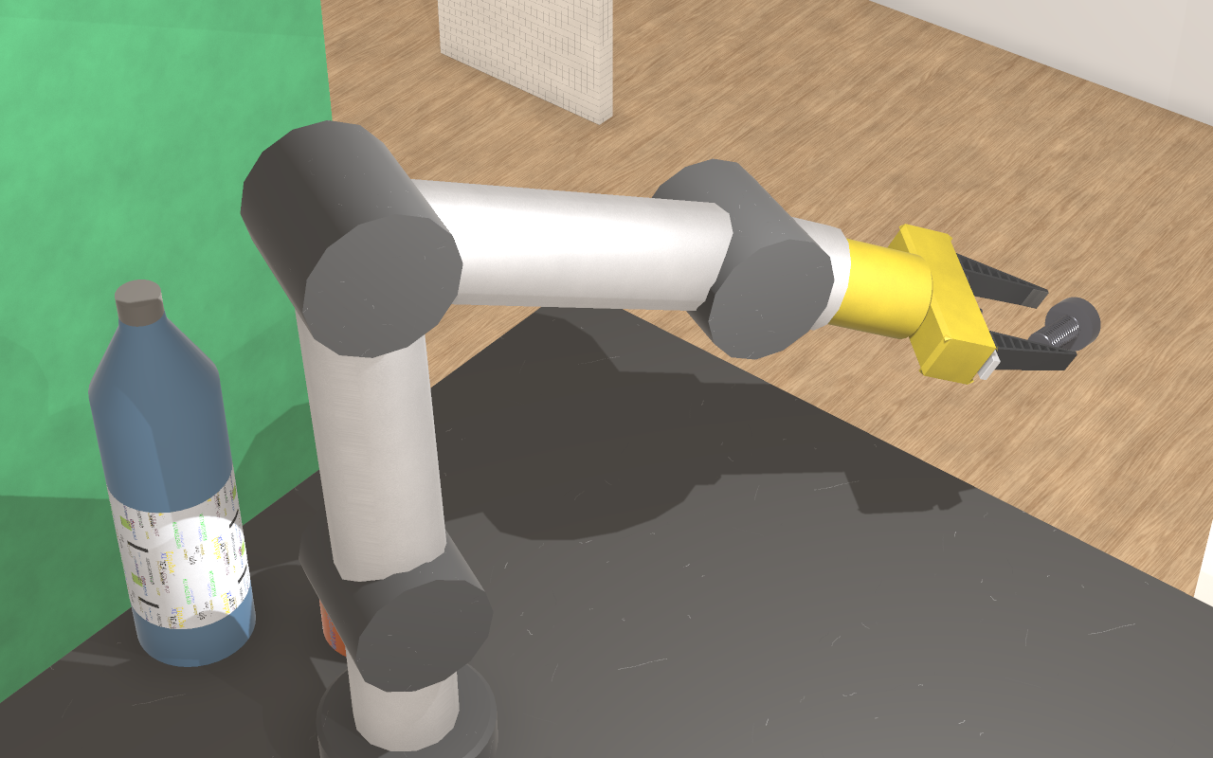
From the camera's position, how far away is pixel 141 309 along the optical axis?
140.7cm

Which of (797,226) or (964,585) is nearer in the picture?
(797,226)

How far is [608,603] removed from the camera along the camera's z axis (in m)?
1.632

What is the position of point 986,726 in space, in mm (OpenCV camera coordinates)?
(270, 247, 1539)

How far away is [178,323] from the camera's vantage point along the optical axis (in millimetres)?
2014

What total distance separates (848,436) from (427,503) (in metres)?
0.529

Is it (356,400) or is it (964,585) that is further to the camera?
(964,585)

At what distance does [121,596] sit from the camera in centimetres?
211.5

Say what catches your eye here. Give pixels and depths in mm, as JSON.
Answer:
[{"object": "bolt", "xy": [1069, 325], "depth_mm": 1579}]

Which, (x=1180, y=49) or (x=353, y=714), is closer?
(x=353, y=714)

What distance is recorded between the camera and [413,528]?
1.350m

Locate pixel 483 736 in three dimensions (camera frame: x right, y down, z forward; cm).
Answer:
(-8.4, 24.6, 148.8)

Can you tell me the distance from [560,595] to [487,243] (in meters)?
0.448

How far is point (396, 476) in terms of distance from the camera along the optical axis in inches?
51.75

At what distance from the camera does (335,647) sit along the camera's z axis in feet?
5.199

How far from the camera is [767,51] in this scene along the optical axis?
366.9 cm

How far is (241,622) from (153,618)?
6.5 centimetres

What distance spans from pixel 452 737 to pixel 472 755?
0.020 meters
